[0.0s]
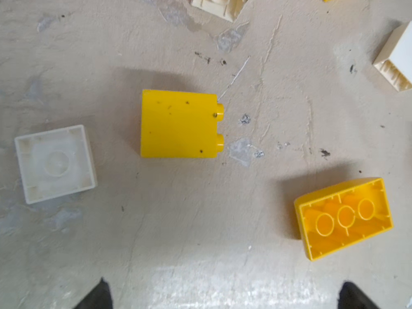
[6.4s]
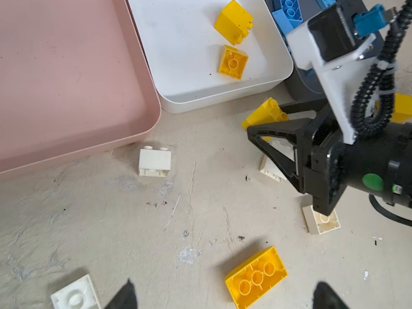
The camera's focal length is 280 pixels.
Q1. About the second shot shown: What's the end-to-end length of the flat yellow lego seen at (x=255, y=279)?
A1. Approx. 64mm.

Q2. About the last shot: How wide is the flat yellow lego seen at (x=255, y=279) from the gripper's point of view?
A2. Approx. 39mm.

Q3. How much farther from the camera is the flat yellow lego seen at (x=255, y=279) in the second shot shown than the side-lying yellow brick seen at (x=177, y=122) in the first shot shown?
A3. 147mm.

